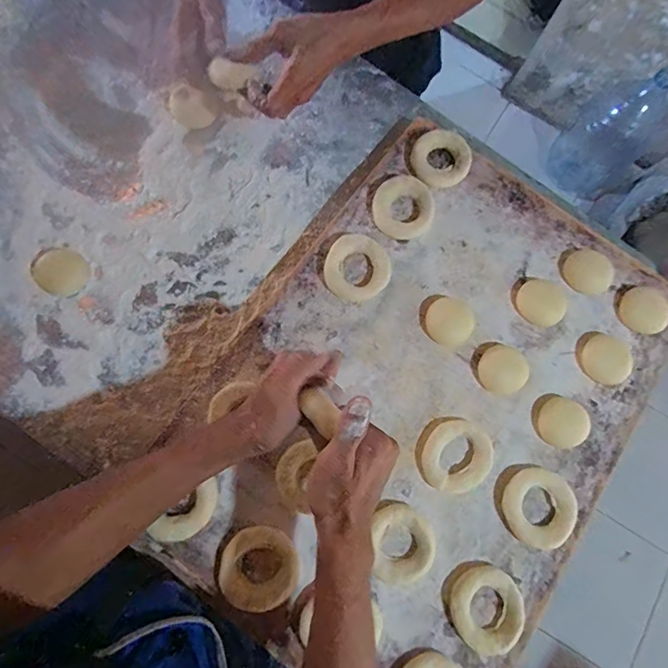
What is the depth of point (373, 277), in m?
0.502
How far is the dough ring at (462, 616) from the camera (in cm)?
43.7
